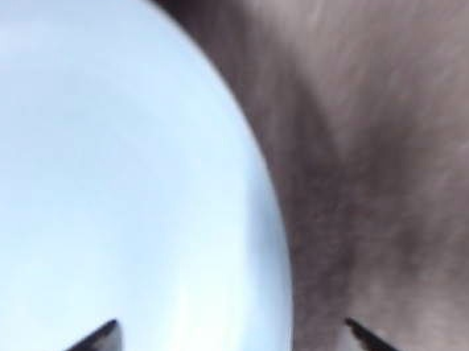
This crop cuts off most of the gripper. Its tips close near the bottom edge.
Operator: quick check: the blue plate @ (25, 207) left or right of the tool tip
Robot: left
